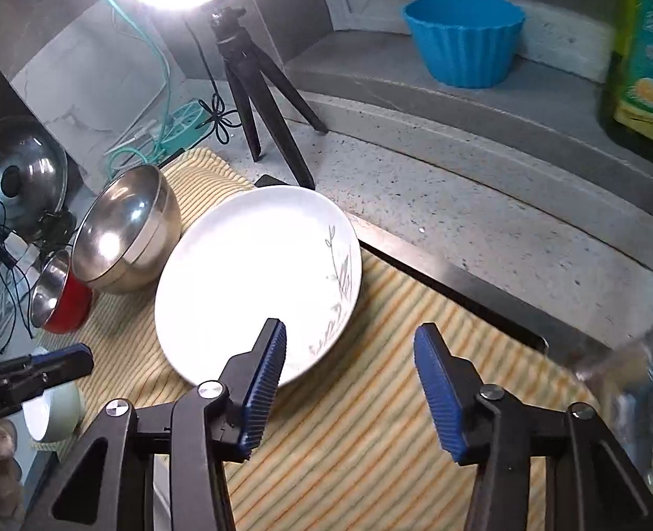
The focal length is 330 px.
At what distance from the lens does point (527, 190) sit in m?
0.245

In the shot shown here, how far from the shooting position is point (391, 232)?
0.294 metres

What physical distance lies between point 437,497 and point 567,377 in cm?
11.2

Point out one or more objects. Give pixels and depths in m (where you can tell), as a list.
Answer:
- pot lid (16, 182)
- blue cup (463, 39): 0.186 m

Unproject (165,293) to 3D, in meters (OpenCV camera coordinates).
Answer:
(-0.143, 0.026, 0.263)

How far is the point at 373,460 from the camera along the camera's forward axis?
0.179 metres

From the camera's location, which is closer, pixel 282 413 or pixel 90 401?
pixel 282 413

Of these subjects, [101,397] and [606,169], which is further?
[101,397]

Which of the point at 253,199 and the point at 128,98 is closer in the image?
the point at 253,199

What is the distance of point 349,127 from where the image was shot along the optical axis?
0.357 meters

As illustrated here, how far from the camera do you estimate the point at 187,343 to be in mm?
243

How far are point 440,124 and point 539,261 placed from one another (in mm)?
155

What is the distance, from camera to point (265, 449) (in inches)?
7.91

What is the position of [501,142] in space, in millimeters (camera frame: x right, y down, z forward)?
(149, -105, 235)

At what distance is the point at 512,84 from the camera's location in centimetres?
22.5

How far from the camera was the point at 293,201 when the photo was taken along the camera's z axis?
275mm

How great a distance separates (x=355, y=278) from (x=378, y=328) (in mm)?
40

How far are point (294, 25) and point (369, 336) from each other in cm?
38.0
